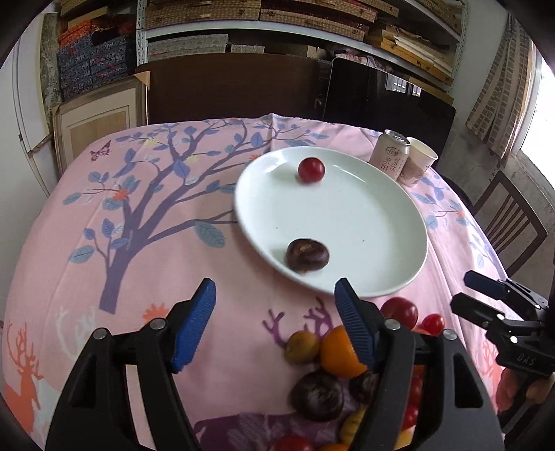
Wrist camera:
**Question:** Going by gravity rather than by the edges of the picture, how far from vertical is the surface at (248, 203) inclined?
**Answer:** 45 degrees

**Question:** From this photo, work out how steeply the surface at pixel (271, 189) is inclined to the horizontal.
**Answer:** 17 degrees

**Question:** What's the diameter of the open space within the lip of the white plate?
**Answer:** 9.6 inches

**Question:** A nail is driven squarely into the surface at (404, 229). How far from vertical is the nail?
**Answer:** 36 degrees

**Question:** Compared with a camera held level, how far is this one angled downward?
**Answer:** 49 degrees

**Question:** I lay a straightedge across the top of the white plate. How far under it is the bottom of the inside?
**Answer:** 1.2 inches

